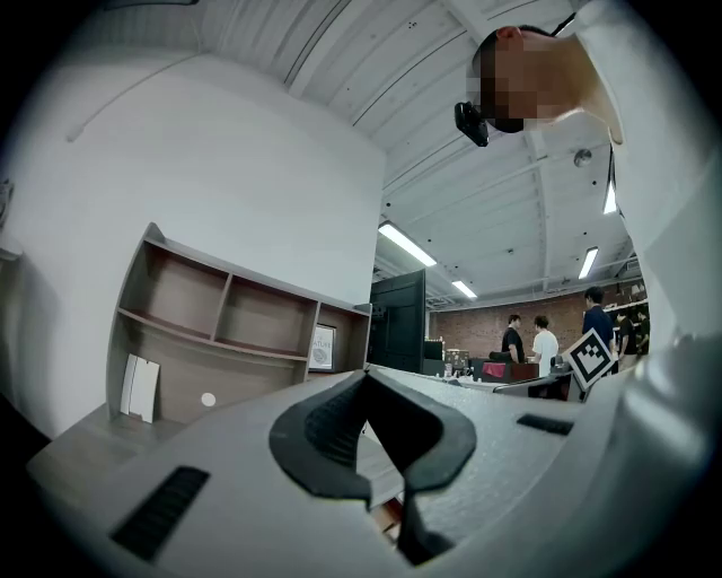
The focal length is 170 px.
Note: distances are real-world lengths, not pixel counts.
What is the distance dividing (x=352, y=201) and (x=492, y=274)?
3.866 metres

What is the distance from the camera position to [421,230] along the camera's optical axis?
2572 mm

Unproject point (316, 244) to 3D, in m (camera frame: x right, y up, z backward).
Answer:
(-0.223, 0.207, -0.790)

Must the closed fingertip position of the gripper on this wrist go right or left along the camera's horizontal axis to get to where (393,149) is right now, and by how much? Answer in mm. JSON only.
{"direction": "right", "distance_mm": 301}

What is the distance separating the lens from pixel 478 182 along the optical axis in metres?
1.555

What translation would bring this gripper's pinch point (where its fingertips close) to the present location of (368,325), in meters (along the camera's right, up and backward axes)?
(0.017, -0.119, -0.644)

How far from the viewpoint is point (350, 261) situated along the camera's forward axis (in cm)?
91.3

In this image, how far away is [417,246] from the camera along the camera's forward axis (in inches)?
86.70

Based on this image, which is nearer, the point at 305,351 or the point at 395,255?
the point at 305,351

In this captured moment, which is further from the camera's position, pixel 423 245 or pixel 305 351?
pixel 423 245

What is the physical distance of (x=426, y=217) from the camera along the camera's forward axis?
2.271 metres

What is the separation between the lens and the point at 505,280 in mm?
3472

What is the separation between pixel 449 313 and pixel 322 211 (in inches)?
206.76

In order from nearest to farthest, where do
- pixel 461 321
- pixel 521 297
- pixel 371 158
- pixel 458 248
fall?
pixel 371 158 → pixel 458 248 → pixel 521 297 → pixel 461 321

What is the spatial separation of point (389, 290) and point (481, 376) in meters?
1.744

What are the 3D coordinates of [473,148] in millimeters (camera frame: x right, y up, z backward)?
(1091, 1377, -1226)

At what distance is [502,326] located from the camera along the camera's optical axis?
12.749ft

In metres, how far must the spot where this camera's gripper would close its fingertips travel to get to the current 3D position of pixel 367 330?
0.653

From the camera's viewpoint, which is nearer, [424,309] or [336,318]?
[336,318]

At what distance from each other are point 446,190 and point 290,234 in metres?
1.955

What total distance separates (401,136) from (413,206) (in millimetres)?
959

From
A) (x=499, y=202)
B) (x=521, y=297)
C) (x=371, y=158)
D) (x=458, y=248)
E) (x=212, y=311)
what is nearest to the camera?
(x=212, y=311)

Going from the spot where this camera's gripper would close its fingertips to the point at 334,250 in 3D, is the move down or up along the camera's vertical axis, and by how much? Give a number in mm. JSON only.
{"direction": "up", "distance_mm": 245}

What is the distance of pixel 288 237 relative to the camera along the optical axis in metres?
0.702

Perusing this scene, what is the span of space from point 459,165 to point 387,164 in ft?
2.572

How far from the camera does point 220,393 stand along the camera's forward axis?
17.09 inches

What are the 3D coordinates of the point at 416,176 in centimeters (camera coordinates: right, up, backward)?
(61.6, 126.7, -169.9)
